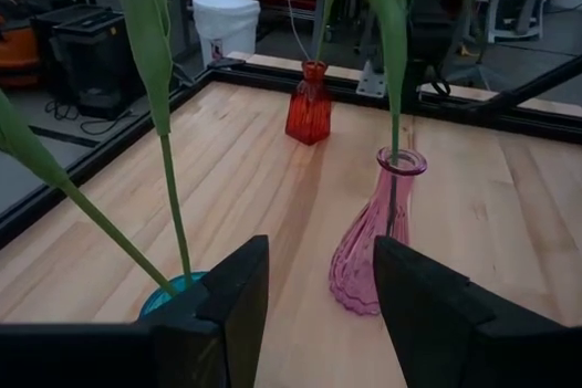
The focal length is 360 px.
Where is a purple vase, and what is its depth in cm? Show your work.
Position in the image: (352, 284)
Edges: (355, 220), (407, 241)
Size in pixels = √((407 - 355)² + (241 - 220)²) = 56 px
Physical size ≈ 4.5 cm
Distance from the camera = focal length × physical size / size in pixels = 360 × 4.5 / 56 = 28.9 cm
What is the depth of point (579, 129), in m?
0.599
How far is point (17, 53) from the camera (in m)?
2.251
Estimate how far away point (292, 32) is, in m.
3.517
